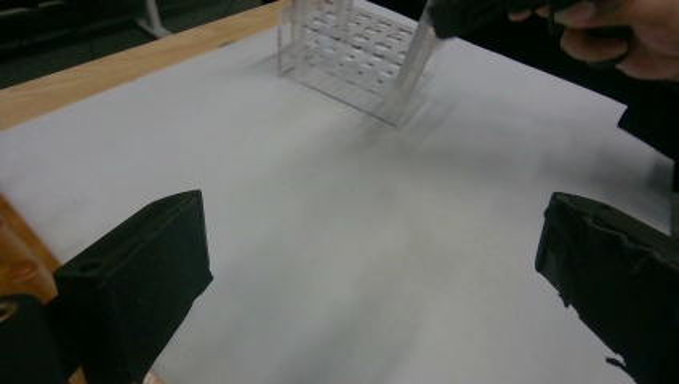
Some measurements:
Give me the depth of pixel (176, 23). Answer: 68.6 in
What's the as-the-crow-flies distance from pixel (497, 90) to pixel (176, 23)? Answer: 71.1 in
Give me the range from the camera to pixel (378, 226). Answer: 10.8 in
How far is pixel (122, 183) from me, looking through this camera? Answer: 10.6 in
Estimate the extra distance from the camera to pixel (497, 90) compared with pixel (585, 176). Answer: 3.7 in
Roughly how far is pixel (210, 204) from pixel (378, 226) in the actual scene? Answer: 5.2 in
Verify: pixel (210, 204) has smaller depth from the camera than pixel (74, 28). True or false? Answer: true
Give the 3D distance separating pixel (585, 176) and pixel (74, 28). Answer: 80.4 in
